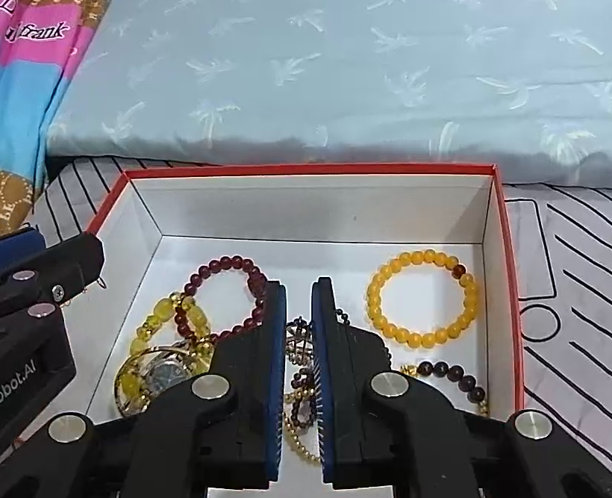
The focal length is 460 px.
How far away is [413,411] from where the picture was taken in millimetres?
73

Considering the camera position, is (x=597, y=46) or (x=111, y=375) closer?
(x=111, y=375)

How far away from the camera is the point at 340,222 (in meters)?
0.281

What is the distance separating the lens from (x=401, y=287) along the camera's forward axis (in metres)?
0.267

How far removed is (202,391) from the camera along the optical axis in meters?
0.079

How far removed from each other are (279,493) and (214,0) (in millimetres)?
536

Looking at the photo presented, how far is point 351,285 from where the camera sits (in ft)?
0.905

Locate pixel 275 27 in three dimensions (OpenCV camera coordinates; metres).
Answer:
(-0.031, -0.223, 0.430)

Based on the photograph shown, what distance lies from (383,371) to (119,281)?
0.779ft

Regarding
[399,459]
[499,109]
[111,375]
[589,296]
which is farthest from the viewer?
[499,109]

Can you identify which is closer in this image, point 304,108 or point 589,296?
point 589,296

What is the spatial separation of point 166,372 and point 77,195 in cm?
21.4

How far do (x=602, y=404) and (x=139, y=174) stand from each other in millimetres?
305

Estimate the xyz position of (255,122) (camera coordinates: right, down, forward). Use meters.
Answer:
(-0.038, -0.094, 0.335)

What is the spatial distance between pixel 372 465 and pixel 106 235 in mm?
244

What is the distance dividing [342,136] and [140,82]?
0.736ft

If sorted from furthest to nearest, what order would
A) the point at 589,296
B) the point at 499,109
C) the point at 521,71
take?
the point at 521,71 > the point at 499,109 > the point at 589,296

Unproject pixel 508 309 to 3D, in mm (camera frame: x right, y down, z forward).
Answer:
(87, 28, 186)

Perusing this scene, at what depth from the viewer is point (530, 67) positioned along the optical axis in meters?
0.322

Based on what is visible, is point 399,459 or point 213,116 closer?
point 399,459

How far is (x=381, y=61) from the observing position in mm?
358

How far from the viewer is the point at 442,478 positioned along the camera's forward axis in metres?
0.058

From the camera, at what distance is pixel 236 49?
1.347ft
